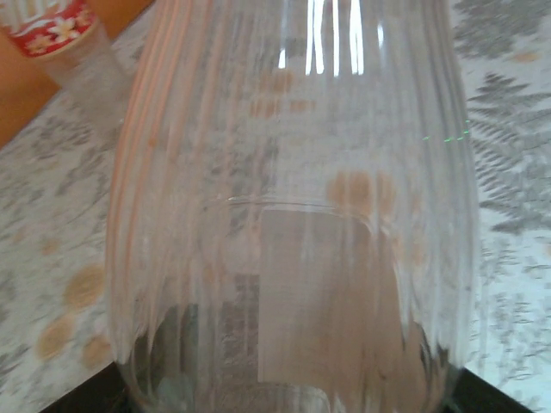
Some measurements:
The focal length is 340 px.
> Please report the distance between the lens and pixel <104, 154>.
35.2 cm
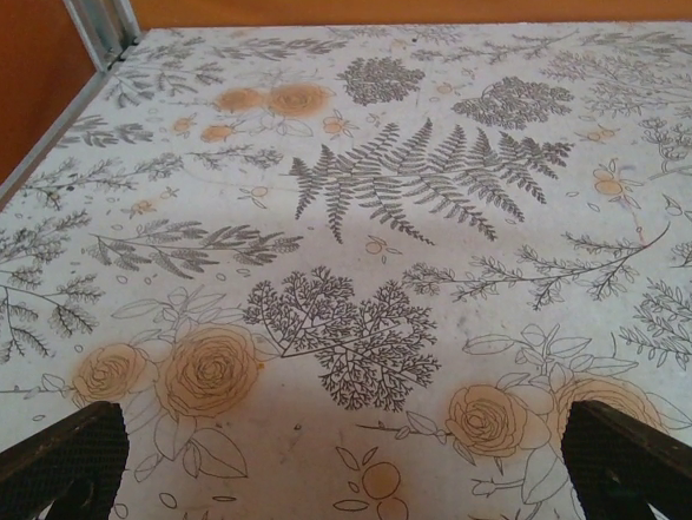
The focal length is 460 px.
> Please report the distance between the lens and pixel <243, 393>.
17.3 cm
